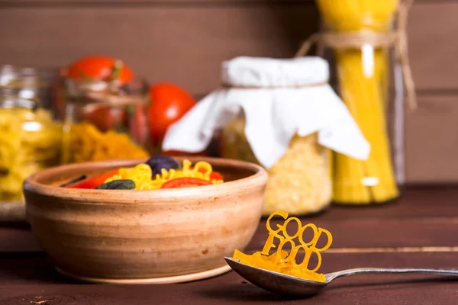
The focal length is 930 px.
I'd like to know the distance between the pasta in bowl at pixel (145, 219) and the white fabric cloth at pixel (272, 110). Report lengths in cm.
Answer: ~21.0 cm
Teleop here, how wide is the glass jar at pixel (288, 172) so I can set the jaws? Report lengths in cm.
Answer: ~10.6 cm
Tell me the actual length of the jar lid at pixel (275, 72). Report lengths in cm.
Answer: ~8.9 cm
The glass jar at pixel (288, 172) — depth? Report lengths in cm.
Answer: ~77.2 cm
